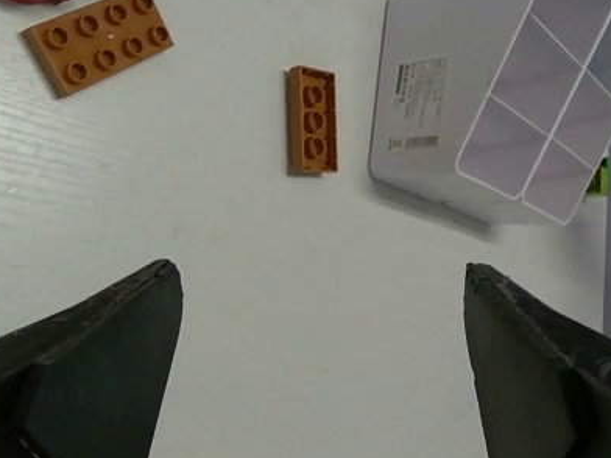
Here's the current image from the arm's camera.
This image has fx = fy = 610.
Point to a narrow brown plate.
312,120
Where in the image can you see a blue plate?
can't see any blue plate
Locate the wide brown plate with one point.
100,39
